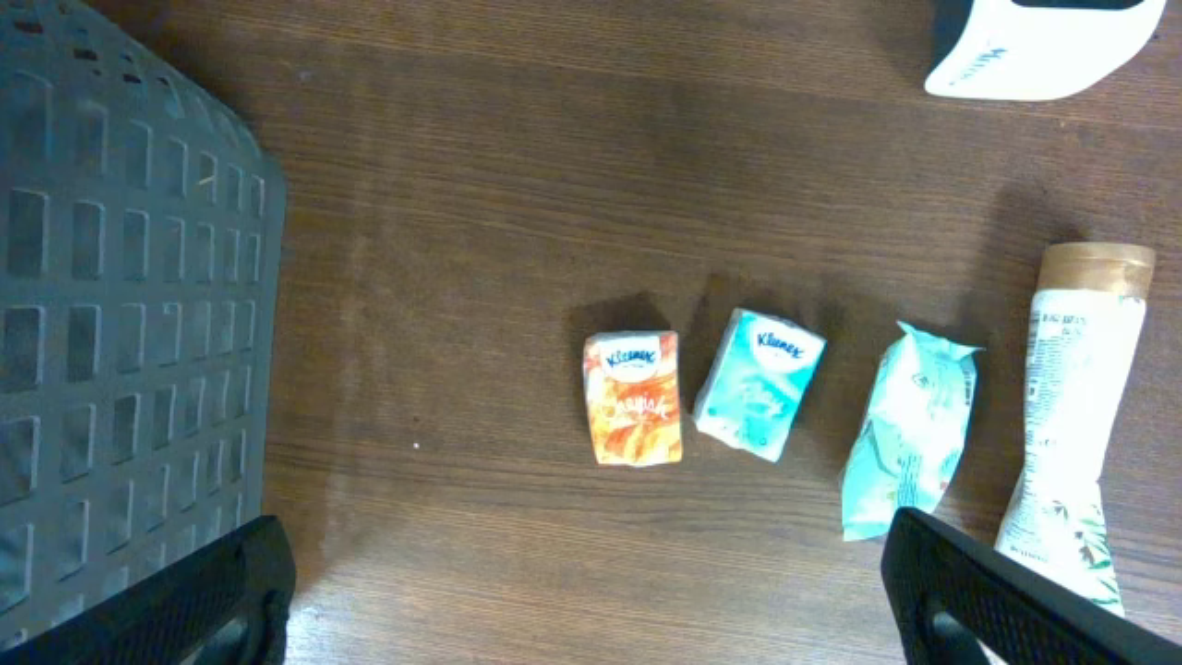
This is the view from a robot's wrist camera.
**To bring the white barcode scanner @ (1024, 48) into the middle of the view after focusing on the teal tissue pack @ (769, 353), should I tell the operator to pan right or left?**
Right.

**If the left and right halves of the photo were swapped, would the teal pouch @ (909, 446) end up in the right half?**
No.

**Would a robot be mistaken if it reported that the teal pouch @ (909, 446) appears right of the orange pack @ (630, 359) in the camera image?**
No.

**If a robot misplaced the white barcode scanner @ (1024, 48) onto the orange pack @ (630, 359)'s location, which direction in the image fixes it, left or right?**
Right.

